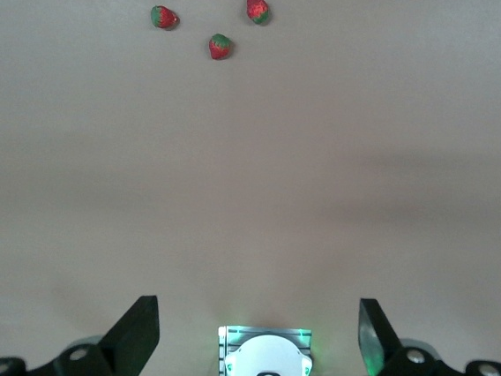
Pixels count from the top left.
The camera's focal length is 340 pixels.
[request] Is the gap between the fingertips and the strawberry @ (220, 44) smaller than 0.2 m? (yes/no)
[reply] No
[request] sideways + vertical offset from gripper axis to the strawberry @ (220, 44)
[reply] 0.082 m left, then 0.223 m up
